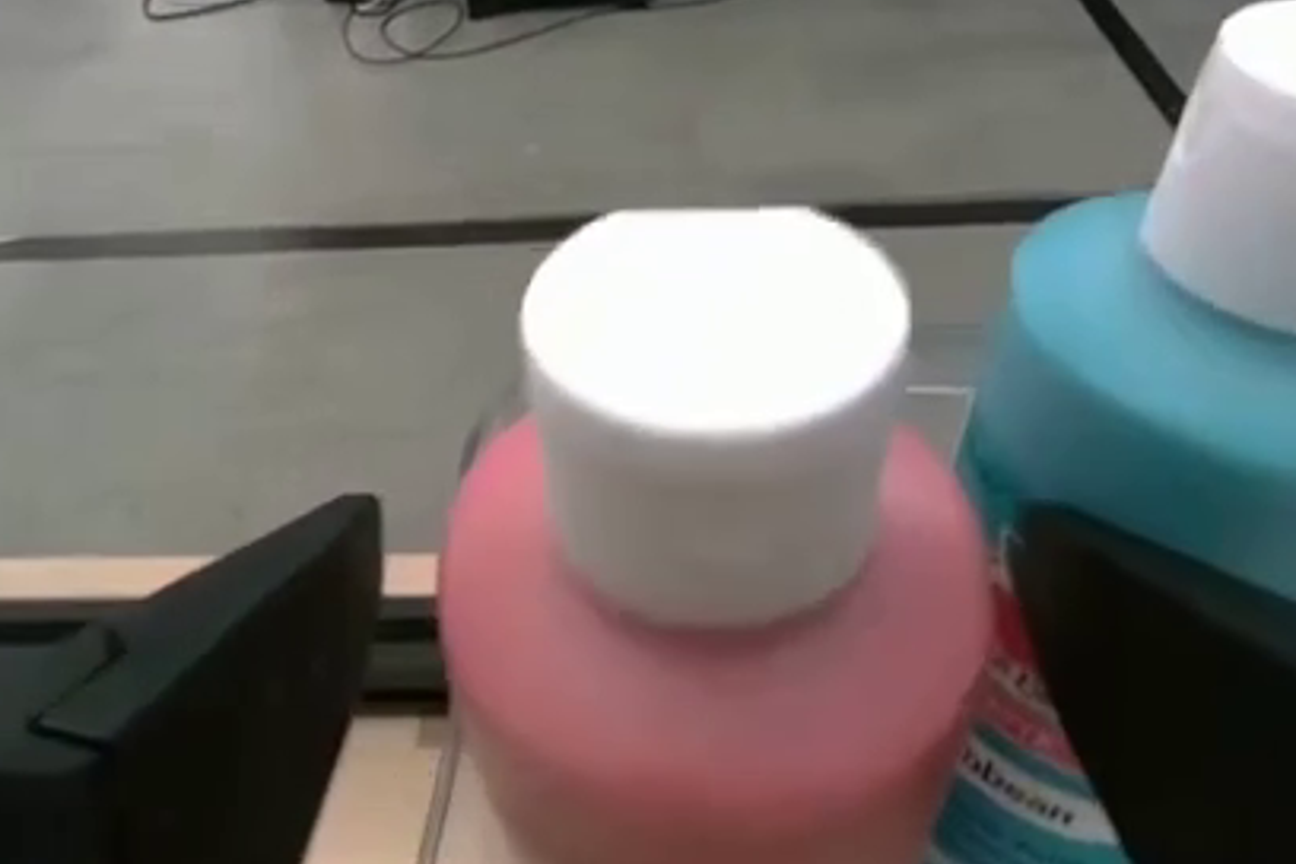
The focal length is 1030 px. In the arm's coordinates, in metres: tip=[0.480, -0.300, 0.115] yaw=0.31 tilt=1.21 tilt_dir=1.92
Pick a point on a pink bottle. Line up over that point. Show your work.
Pink bottle: pixel (709, 624)
Spot straight below the gripper: (706, 542)
Error right in the picture ≈ -0.001 m
Error up in the picture ≈ -0.023 m
Picture right, in the arm's axes = (cos(yaw), sin(yaw)) = (cos(0.31), sin(0.31)) = (0.952, 0.305)
Picture up, in the arm's axes = (-sin(yaw), cos(yaw)) = (-0.305, 0.952)
Move = error right × picture right + error up × picture up = -0.001 × (0.952, 0.305) + (-0.023) × (-0.305, 0.952) = (0.006, -0.022) m
New position = tip + move = (0.480, -0.300) + (0.006, -0.022) = (0.486, -0.322) m
Distance to move = √(0.006² + (-0.022)²) = 0.023 m
Already lined up (within 0.02 m)? 0.023 ≥ 0.02, so no
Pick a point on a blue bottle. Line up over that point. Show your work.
Blue bottle: pixel (1243, 395)
Spot straight below the gripper: (706, 542)
Error right in the picture ≈ 0.043 m
Error up in the picture ≈ -0.009 m (as if seen from straight overhead; perspective puts the point's pixel above the landing spot)
Picture right, in the arm's axes = (cos(yaw), sin(yaw)) = (cos(0.31), sin(0.31)) = (0.952, 0.305)
Picture up, in the arm's axes = (-sin(yaw), cos(yaw)) = (-0.305, 0.952)
Move = error right × picture right + error up × picture up = 0.043 × (0.952, 0.305) + (-0.009) × (-0.305, 0.952) = (0.044, 0.005) m
New position = tip + move = (0.480, -0.300) + (0.044, 0.005) = (0.524, -0.295) m
Distance to move = √(0.044² + 0.005²) = 0.044 m
Already lined up (within 0.02 m)? 0.044 ≥ 0.02, so no
